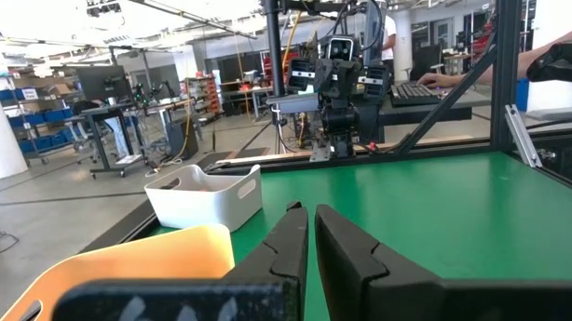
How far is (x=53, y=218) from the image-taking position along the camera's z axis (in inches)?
103.68

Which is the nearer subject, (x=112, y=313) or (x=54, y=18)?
(x=112, y=313)

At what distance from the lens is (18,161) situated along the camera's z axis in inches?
156.04

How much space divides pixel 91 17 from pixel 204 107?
203.3 centimetres

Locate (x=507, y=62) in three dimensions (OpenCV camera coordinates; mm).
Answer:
(446, -197, 606)

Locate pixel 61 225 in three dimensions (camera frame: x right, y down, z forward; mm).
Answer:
(-1879, 548, 2487)

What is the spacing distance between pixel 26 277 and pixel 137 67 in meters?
3.723

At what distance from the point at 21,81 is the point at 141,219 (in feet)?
16.100

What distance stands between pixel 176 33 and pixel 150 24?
384 mm

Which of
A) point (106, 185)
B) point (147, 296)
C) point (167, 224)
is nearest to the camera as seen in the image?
point (147, 296)

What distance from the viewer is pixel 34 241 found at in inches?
91.18

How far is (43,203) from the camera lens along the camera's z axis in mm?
2996

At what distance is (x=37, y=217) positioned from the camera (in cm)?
271.4

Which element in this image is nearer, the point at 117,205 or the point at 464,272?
the point at 464,272

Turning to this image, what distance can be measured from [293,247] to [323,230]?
18mm

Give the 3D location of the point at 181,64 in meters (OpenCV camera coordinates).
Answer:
(-1.692, -1.549, 4.861)

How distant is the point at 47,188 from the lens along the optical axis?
11.108ft

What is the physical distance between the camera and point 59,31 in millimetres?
4286

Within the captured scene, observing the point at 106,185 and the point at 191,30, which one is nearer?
the point at 106,185

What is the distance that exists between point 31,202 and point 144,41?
281.0cm

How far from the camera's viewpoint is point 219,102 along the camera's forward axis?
4.782 m

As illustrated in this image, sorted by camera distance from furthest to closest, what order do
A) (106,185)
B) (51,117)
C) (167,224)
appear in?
(51,117), (106,185), (167,224)

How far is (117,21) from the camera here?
14.608 feet
